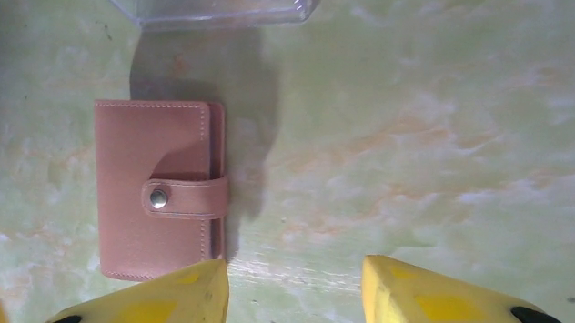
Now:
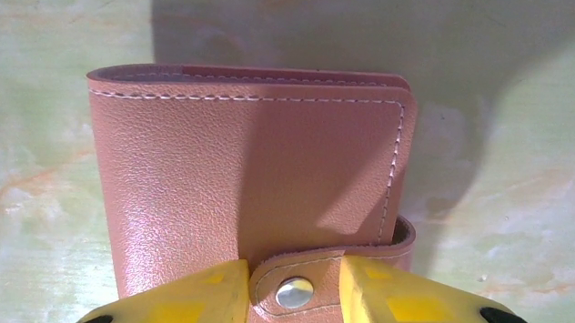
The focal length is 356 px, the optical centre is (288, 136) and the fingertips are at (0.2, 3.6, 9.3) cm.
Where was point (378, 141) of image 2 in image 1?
[193, 124]
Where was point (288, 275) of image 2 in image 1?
[155, 188]
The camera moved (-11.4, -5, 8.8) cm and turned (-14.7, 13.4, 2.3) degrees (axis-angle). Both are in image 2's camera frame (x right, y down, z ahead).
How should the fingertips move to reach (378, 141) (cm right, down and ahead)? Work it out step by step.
Match in image 1: (193, 124)
Lens distortion: small
Without the rotation = (193, 124) rotated by (14.7, -13.4, -2.3) degrees = (86, 29)
Disparity in x = 86 - 378 = -292 px
Pixels from centre = 86 - 288 = -202 px
Depth = (focal length * move right - pixels from centre * move ahead) / disparity = (356 * (-11.4) - (-202) * 8.8) / (-292) = (-4058.4 - (-1777.6)) / (-292) = -2280.8 / (-292) = 7.8 cm
Right of the camera = (x - centre x) * depth / focal length = (378 - 288) * 7.8 / 356 = 2.0 cm
Down from the camera = (y - centre y) * depth / focal length = (141 - 136) * 7.8 / 356 = 0.1 cm
From the fingertips = (right, down, depth) - fingertips = (2.0, 0.1, 7.8) - (0.2, 3.6, 9.3) = (1.8, -3.5, -1.5) cm
Between the fingers? no
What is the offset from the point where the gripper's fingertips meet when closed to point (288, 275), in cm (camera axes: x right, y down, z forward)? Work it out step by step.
Match in image 1: (155, 188)
Lens distortion: small
Without the rotation = (155, 188) rotated by (14.7, -13.4, -2.3) degrees = (51, 104)
Disparity in x = 51 - 288 = -237 px
Pixels from centre = 51 - 288 = -237 px
Depth = (focal length * move right - pixels from centre * move ahead) / disparity = (356 * (-11.4) - (-237) * 8.8) / (-237) = (-4058.4 - (-2085.6)) / (-237) = -1972.8 / (-237) = 8.3 cm
Right of the camera = (x - centre x) * depth / focal length = (288 - 288) * 8.3 / 356 = 0.0 cm
Down from the camera = (y - centre y) * depth / focal length = (275 - 136) * 8.3 / 356 = 3.2 cm
From the fingertips = (right, down, depth) - fingertips = (0.0, 3.2, 8.3) - (0.2, 3.6, 9.3) = (-0.2, -0.4, -1.0) cm
Between the fingers? yes
